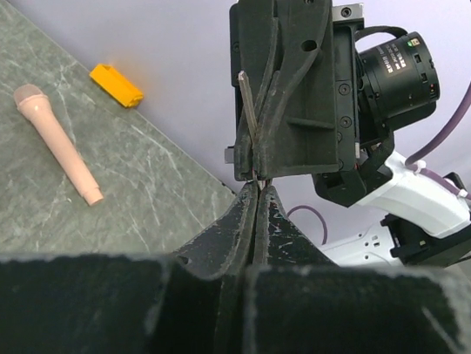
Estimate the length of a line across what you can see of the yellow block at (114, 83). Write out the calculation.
Real size: about 10.7 cm
Edges: (96, 67), (137, 103)
Size in the image = sqrt((137 - 96)^2 + (103 - 67)^2) = 55 px
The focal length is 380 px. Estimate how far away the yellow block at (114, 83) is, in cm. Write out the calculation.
Depth = focal length * real size / size in the image = 380 * 10.7 / 55 = 73.9 cm
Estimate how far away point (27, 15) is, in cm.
80.5
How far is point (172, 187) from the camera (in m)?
0.76
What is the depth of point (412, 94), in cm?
27.3
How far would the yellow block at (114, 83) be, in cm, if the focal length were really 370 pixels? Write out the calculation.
Depth = focal length * real size / size in the image = 370 * 10.7 / 55 = 72.0 cm
